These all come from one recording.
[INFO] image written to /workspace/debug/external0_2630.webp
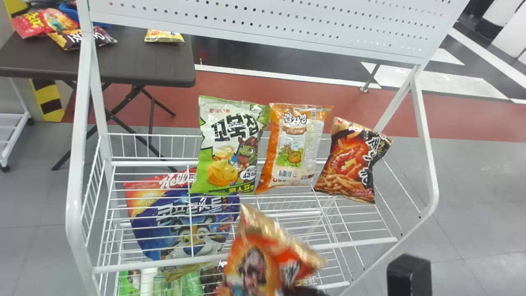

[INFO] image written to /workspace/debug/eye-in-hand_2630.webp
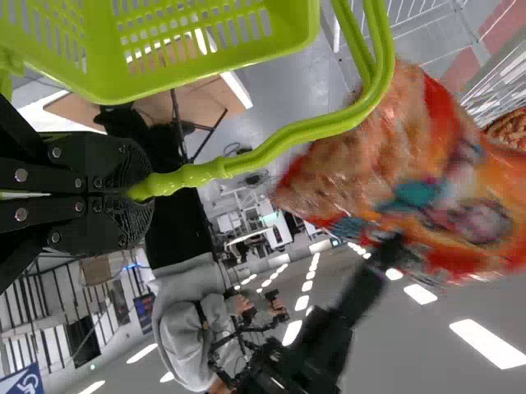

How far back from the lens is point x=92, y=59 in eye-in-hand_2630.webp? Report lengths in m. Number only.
0.28

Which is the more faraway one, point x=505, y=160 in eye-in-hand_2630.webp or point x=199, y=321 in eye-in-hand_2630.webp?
point x=199, y=321 in eye-in-hand_2630.webp

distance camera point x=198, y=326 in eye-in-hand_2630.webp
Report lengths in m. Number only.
1.48

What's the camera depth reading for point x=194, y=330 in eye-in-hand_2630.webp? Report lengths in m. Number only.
1.46

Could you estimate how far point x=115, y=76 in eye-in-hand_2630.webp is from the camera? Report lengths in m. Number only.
0.30

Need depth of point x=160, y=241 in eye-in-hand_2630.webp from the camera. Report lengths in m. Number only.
1.57

